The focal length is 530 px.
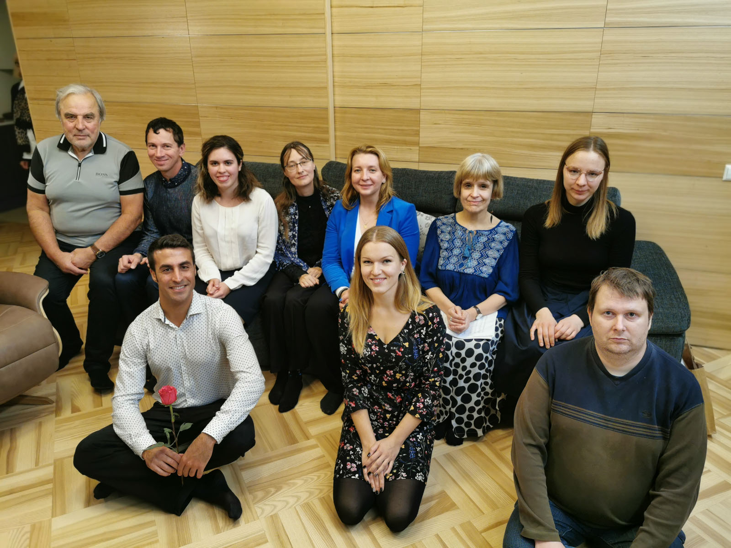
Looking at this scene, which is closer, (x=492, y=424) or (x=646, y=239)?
(x=492, y=424)

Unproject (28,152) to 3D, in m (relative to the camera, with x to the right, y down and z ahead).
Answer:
(-3.27, -1.18, 5.16)

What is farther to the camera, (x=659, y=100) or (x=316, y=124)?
(x=316, y=124)

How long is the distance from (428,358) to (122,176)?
1928 millimetres

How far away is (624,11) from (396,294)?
6.43 feet

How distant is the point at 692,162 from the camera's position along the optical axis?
9.21 ft

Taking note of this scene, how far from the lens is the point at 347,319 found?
80.9 inches

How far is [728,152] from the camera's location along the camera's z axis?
274 centimetres

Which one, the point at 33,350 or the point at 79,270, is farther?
the point at 79,270

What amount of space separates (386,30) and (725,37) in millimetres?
1747

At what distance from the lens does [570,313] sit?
225 centimetres

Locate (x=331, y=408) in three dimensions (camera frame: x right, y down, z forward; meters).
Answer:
(-0.16, 0.64, 2.53)

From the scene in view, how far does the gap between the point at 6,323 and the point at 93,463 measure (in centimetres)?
88

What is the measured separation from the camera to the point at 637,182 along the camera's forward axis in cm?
293

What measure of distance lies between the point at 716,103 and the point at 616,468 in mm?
2135

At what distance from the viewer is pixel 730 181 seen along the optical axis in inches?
109

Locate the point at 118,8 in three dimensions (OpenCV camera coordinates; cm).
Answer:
(-175, -188, 376)

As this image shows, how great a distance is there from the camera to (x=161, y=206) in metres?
2.89

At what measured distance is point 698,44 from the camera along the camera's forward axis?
262 centimetres

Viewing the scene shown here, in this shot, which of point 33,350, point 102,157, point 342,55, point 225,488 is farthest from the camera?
point 342,55

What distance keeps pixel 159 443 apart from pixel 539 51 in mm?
2661

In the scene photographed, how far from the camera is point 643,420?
4.75ft

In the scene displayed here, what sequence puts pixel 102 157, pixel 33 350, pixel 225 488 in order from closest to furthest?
pixel 225 488 < pixel 33 350 < pixel 102 157
